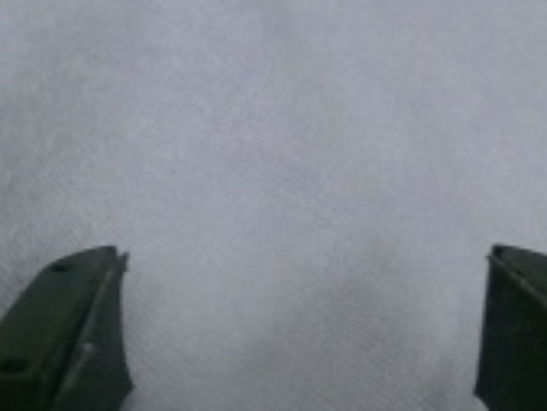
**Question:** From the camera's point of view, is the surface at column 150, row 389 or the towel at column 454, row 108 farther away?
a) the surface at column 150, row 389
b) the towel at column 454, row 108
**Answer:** b)

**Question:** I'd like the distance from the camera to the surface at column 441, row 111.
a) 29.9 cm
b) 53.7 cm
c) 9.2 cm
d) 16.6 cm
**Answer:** d)

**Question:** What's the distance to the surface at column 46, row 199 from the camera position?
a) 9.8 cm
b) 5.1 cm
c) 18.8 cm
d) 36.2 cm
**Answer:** a)

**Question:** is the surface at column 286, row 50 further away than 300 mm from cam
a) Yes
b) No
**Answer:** b)

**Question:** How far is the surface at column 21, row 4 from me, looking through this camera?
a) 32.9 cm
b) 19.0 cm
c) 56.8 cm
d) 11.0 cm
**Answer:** d)

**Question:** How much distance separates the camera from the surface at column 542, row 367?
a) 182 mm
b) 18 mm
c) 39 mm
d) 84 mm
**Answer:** d)

